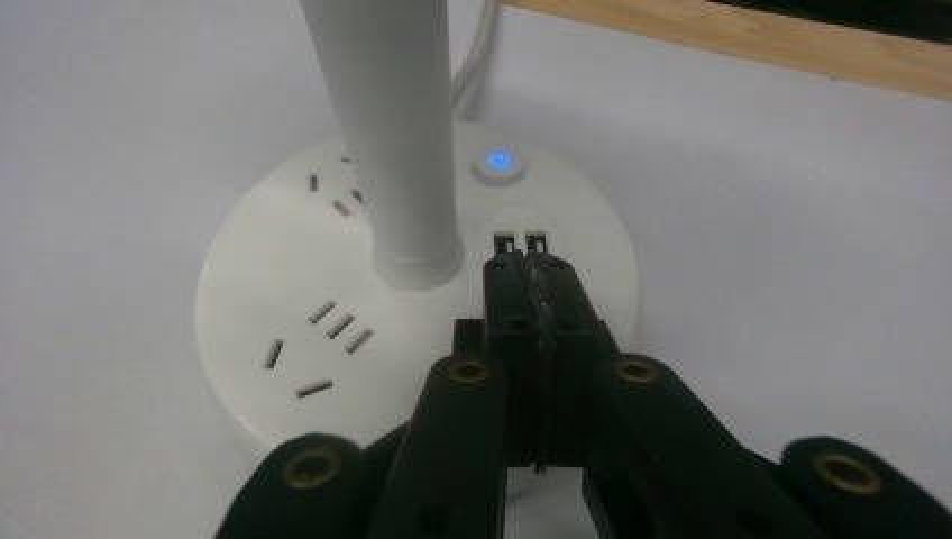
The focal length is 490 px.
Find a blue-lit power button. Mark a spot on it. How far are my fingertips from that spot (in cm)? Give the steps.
Where the fingertips would meet: at (513, 297), depth ≈ 11.2 cm
Blue-lit power button: at (501, 162), depth ≈ 14.6 cm
Forward = object depth - fingertip depth = 14.6 - 11.2 = 3.4 cm
Right of the fingertips ≈ -0.1 cm
Down from the fingertips ≈ -3.8 cm
Distance = √(forward² + right² + down²) = √(3.4² + (-0.1)² + (-3.8)²) = 5.1 cm
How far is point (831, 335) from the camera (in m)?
0.148
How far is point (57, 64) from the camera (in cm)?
23.7
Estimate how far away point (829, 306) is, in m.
0.154
